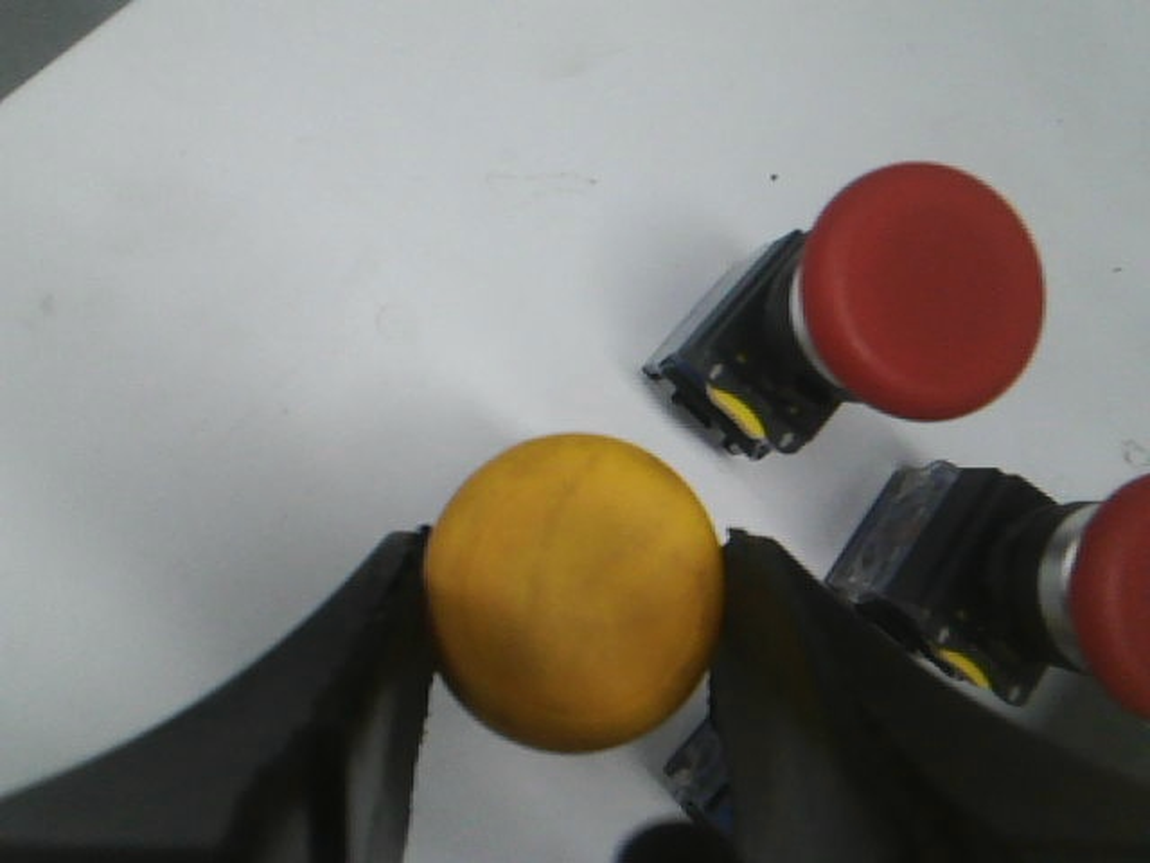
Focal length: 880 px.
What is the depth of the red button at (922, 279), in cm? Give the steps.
True span ≈ 3.8 cm
Edge pixels: (922, 164), (922, 418)
Apparent span = 418 − 164 = 254 px
Distance from the camera = focal length × true span / apparent span = 880 × 3.8 / 254 = 13.2 cm
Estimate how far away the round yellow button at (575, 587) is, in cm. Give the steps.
True span ≈ 4.0 cm
Edge pixels: (553, 437), (600, 747)
Apparent span = √((600 − 553)² + (747 − 437)²) = 314 px
Distance from the camera = focal length × true span / apparent span = 880 × 4.0 / 314 = 11.2 cm
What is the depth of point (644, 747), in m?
0.187
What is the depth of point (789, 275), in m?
0.141
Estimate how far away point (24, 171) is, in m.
0.172
